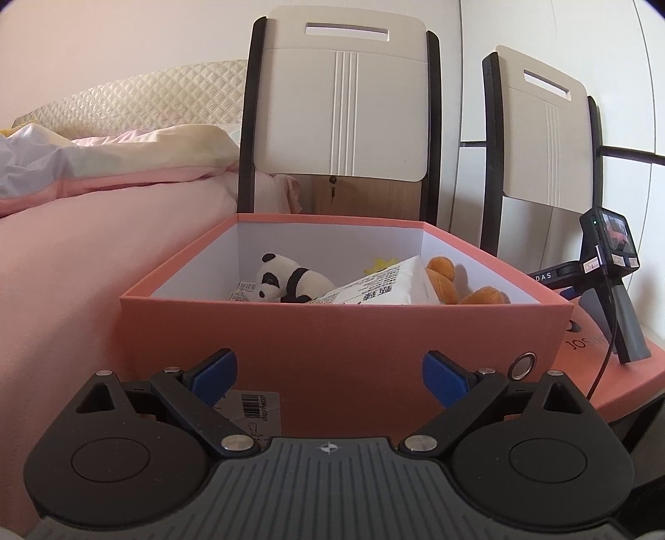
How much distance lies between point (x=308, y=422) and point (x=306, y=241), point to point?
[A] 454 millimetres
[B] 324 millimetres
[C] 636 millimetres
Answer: B
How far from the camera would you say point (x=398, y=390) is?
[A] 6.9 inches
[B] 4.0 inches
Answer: A
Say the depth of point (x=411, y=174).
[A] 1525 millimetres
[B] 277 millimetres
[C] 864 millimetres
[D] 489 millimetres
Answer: D
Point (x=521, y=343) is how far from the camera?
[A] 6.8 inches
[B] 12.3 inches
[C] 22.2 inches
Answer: A
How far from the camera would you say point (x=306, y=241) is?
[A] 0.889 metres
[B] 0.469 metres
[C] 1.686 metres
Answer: B
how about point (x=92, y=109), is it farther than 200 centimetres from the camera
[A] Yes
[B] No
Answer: B
